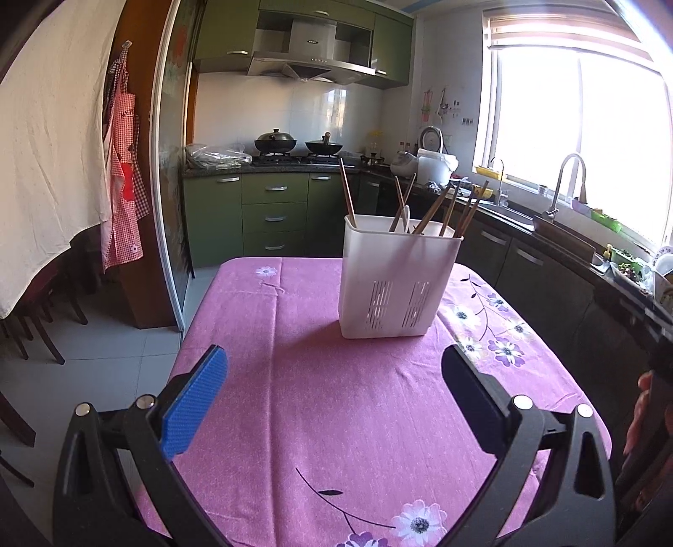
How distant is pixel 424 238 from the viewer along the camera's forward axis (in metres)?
0.280

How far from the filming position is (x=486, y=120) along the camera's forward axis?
1340 millimetres

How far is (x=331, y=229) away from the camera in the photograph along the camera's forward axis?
200.9 centimetres

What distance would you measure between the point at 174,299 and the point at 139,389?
0.511 metres

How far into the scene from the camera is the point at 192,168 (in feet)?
4.768

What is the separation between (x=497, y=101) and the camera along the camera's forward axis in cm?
123.3

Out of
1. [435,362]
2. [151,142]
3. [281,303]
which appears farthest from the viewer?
[151,142]

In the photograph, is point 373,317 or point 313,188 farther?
point 313,188

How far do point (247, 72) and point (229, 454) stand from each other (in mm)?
2375

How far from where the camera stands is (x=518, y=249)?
79.7cm

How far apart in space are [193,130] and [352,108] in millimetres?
1449

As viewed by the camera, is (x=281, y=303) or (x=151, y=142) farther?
(x=151, y=142)

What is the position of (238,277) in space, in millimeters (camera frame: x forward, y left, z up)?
(469, 180, -4)

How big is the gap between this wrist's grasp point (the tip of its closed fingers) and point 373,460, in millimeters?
161

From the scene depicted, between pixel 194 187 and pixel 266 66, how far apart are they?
107.6 centimetres

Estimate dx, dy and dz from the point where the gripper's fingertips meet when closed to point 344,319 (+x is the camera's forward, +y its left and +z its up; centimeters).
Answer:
(20.5, -1.4, -2.2)

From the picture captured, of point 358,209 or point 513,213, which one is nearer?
point 513,213

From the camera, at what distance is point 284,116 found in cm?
189.2

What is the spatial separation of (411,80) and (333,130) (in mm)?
873

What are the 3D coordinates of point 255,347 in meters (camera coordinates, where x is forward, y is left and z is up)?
(0.320, 0.102, -0.094)

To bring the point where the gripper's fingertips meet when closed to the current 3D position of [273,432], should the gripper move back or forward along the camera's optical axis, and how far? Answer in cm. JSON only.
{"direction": "forward", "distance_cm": 8.7}

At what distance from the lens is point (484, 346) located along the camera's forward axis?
1.140ft

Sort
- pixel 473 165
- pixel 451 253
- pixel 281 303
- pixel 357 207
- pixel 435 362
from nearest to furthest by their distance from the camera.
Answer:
pixel 451 253 < pixel 435 362 < pixel 281 303 < pixel 473 165 < pixel 357 207

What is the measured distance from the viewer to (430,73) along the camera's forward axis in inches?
60.90

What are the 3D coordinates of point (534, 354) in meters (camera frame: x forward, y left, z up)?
(0.327, -0.342, -0.134)

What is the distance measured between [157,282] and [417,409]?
1306mm

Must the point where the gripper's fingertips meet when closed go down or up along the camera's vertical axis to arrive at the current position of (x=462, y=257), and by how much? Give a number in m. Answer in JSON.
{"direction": "up", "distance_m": 0.120}
